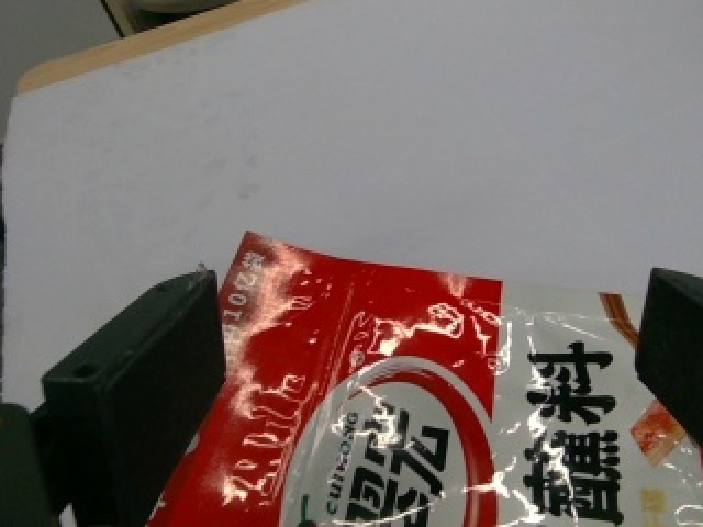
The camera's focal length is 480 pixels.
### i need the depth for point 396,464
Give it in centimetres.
14.6 cm

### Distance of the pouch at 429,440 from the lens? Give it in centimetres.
15.0 cm

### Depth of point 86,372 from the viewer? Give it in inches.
2.6 in

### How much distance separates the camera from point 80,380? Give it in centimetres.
6.2 cm

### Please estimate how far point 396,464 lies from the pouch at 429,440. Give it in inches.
0.5 in

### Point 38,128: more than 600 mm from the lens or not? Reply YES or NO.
NO

